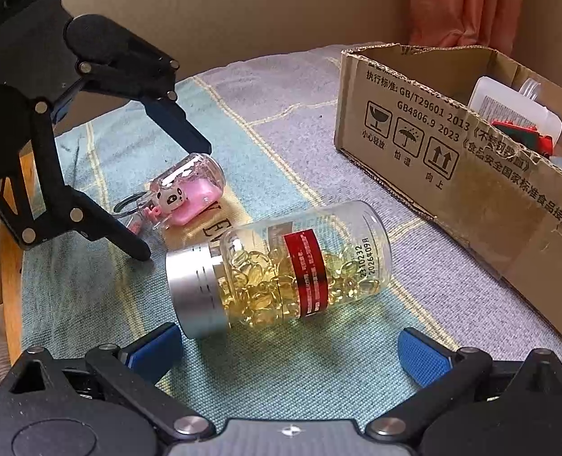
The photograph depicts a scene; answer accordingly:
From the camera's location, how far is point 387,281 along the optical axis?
147 millimetres

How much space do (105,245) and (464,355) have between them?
0.195 metres

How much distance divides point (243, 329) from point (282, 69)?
29.7cm

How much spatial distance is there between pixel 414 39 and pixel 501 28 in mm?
217

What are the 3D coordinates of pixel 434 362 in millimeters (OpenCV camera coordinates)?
(53, 46, 100)

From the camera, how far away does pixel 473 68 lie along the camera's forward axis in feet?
0.952

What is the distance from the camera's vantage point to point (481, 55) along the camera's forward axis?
28.2 centimetres

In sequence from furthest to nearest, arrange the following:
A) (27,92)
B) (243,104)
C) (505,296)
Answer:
(243,104)
(505,296)
(27,92)

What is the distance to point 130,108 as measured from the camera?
0.301 metres

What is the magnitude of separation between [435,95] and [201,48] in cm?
50.4

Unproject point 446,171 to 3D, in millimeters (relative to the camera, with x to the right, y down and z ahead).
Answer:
(92, -33, 170)

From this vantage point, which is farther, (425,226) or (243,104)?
(243,104)

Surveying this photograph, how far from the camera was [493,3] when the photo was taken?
46.6 centimetres

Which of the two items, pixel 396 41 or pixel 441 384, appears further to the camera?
pixel 396 41

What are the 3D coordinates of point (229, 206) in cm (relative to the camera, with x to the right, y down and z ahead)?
(-3.2, -1.4, 20.9)

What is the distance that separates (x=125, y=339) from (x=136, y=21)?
0.522 metres

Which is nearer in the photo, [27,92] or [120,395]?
[120,395]

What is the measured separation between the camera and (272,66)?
353 millimetres

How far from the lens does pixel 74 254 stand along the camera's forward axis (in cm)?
18.2

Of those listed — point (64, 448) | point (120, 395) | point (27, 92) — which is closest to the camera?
point (64, 448)

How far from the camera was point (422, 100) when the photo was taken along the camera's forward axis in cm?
16.2

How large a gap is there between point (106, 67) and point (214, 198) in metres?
0.108

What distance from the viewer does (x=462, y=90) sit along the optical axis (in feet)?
0.991
